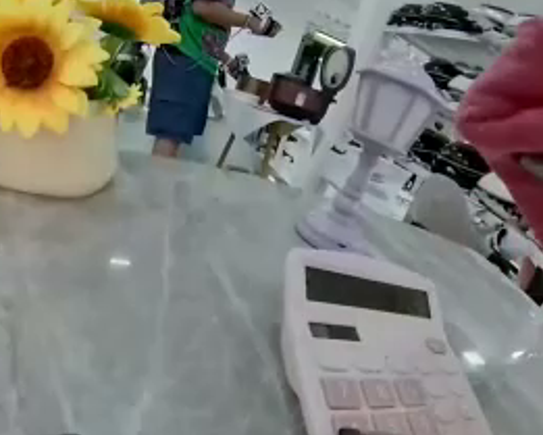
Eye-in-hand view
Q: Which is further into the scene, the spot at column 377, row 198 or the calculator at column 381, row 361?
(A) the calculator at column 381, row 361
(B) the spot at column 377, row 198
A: B
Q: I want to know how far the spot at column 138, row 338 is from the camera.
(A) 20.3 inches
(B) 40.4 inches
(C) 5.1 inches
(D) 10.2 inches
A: C
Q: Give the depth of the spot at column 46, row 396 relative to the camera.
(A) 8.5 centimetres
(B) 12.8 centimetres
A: A
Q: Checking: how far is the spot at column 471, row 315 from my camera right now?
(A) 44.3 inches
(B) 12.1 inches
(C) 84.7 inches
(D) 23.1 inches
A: B
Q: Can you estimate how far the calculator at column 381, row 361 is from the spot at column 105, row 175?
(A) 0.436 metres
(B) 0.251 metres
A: B
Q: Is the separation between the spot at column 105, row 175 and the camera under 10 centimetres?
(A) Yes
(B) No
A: B
